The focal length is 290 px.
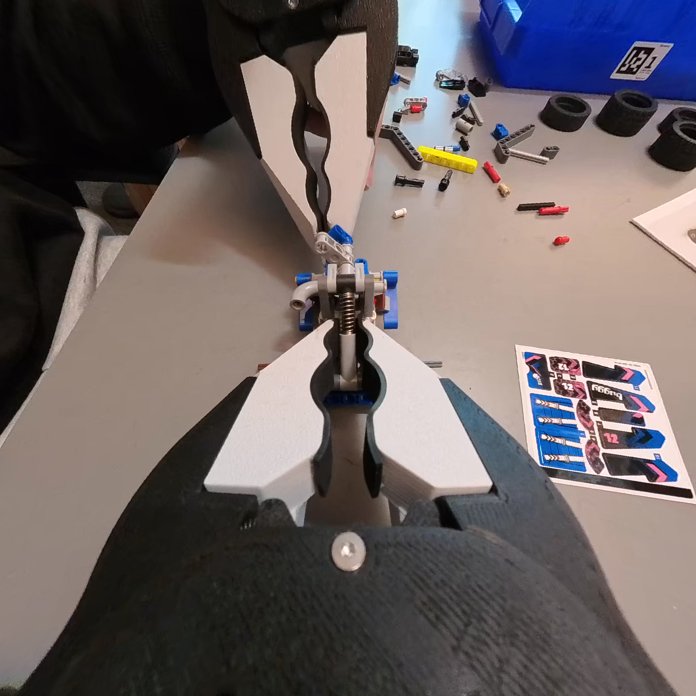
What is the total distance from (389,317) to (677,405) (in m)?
0.180

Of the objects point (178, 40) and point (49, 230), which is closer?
point (178, 40)

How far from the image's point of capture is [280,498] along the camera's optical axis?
0.066 meters

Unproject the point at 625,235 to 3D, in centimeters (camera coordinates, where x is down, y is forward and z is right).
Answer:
(-9.1, 23.6, 22.5)

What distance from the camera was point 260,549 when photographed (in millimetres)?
50

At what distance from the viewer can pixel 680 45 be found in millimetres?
293

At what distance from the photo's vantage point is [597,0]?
0.874 feet

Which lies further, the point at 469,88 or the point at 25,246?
the point at 469,88

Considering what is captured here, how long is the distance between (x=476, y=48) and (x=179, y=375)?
523mm

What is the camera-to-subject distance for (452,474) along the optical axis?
0.217 feet

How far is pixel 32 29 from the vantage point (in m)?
0.203

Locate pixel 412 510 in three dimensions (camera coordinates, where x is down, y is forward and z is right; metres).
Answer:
(0.033, 0.059, 0.013)

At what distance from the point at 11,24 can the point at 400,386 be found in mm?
359

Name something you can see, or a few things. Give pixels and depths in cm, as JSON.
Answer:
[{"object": "sticker sheet", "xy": [600, 422], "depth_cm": 16.8}, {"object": "spring shock absorber", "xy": [347, 304], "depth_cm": 13.2}, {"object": "yellow beam", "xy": [448, 159], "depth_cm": 25.9}, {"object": "blue bin", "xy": [587, 41], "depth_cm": 29.3}]

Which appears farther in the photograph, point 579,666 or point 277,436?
point 277,436

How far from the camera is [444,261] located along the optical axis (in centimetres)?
21.6

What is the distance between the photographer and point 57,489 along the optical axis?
0.459 ft

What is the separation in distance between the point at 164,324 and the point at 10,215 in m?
0.162
